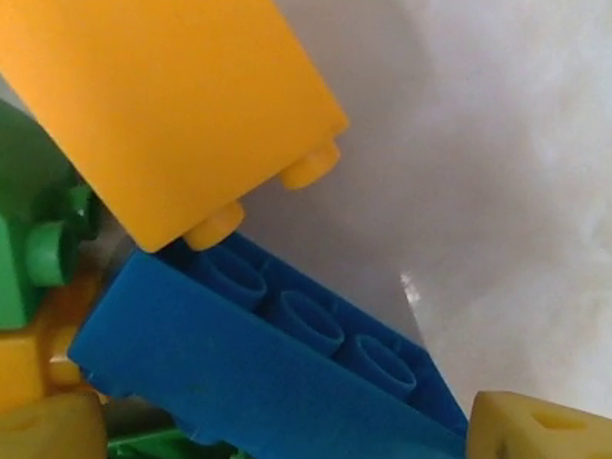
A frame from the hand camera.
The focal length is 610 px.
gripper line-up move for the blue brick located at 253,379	5 millimetres left, 9 millimetres up
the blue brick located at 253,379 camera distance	88 millimetres
